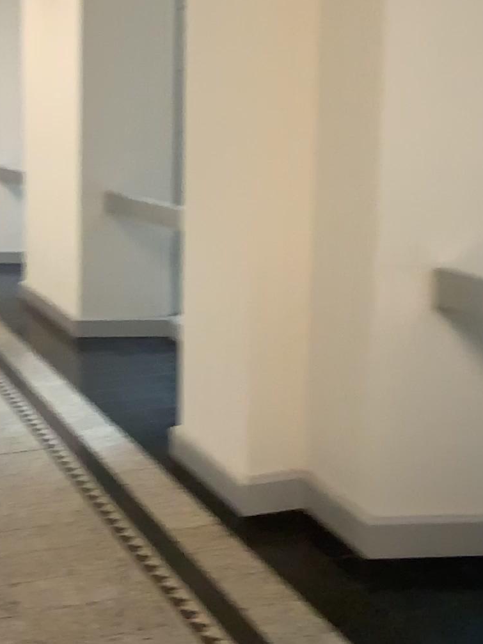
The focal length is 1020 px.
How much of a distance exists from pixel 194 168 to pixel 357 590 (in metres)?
1.75

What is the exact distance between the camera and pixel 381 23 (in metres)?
3.21

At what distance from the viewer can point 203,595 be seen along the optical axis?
10.3ft

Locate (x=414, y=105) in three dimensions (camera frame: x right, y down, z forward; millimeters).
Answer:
(552, -687, 3233)

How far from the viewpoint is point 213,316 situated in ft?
12.9

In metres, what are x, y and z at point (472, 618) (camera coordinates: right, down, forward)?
(0.65, 0.84, 3.07)

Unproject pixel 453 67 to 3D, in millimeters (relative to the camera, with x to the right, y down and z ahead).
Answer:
(674, -809, 3231)

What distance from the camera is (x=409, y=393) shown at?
3.42 m

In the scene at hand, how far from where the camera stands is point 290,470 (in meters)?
3.84

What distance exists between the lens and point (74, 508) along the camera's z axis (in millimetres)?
3772

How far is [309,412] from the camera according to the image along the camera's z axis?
12.5ft

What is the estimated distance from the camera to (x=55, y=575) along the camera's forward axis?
324 cm

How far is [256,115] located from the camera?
3.55 meters
